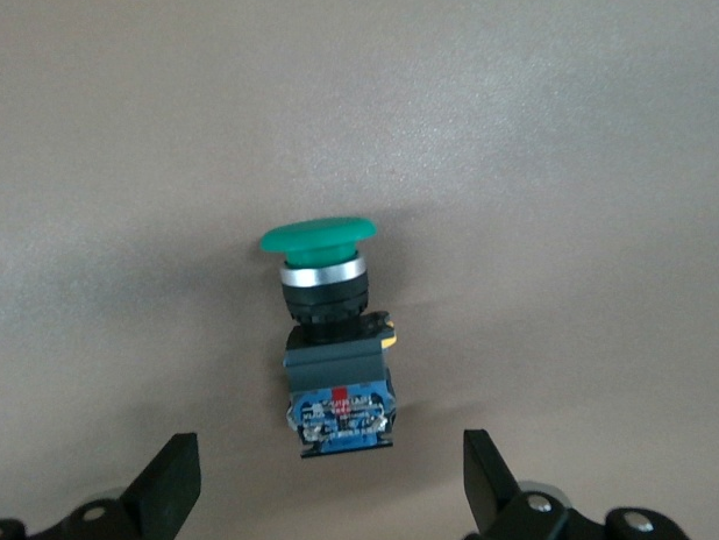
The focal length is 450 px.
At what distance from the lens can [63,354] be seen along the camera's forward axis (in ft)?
0.576

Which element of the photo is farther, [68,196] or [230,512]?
[230,512]

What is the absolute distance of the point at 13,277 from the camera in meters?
0.170

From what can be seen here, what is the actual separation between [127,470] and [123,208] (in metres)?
0.107

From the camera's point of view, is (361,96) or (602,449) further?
(602,449)

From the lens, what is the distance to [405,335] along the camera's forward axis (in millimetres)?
178

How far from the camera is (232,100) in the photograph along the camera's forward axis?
0.530 ft

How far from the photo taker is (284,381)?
18.0 cm

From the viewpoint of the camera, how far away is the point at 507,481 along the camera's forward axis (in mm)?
115

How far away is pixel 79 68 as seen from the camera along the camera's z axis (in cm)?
15.9

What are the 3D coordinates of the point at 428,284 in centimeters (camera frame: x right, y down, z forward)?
(2.7, 0.6, 17.4)

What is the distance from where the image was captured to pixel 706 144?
0.167 meters

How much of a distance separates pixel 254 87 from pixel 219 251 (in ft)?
0.200

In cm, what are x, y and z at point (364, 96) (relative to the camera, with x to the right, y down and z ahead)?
(0.2, -6.3, 16.2)

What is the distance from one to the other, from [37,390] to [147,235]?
0.257ft

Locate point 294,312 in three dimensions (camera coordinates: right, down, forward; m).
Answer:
(-0.022, 0.014, 0.152)

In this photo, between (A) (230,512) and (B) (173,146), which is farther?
(A) (230,512)

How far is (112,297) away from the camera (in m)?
0.172

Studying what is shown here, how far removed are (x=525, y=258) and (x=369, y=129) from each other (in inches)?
3.02

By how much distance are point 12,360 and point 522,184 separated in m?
0.209

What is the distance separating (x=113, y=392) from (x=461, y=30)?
19.1cm
